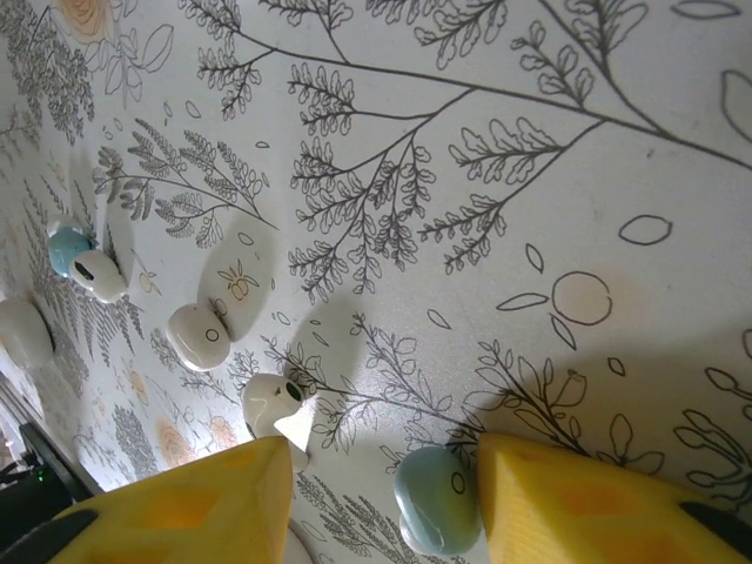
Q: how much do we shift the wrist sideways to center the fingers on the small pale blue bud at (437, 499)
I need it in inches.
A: Right 0.4 inches
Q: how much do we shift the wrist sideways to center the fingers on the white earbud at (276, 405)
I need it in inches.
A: Left 1.1 inches
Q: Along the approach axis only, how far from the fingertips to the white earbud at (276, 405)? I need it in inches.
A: 1.1 inches
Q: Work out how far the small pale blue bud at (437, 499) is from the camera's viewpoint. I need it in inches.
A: 3.5 inches
